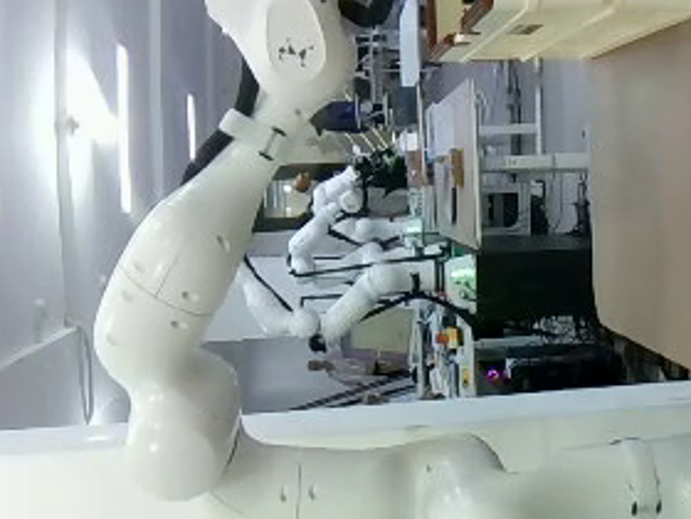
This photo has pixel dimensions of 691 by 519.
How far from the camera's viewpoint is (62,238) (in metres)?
4.059

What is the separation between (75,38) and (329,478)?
3.881 metres

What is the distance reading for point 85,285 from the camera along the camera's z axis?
14.072 ft

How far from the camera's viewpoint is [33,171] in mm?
3775

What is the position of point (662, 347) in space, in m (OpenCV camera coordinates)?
(0.334, 0.090, 0.890)

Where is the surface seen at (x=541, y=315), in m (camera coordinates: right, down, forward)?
(0.716, 0.199, 3.187)

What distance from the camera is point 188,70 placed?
6.181 m

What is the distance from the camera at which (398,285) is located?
3.203m

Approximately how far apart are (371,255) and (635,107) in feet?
8.722

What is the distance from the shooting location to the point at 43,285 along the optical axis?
3782 mm

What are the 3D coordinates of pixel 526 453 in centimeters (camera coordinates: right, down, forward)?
(41.0, 44.1, 195.7)

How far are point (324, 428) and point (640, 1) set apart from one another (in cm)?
144.1

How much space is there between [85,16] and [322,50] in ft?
13.321

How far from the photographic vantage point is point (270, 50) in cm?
80.3

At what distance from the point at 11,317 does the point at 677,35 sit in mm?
3119

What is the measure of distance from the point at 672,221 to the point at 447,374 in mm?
2576

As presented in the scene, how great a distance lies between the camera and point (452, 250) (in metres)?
3.212

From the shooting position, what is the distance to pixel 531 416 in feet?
6.459
